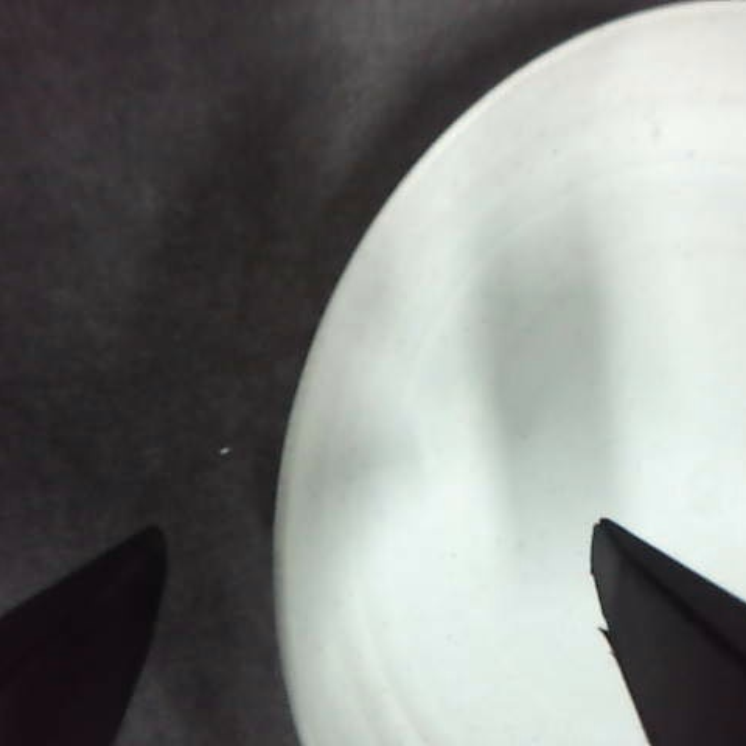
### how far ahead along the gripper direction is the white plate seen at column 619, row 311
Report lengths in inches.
About 1.9 in

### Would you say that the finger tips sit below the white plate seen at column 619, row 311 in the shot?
Yes

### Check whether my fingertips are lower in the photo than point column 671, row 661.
No

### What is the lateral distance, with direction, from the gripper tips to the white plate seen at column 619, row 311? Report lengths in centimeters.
5.2 cm right

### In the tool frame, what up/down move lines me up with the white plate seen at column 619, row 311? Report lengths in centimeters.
2.9 cm up

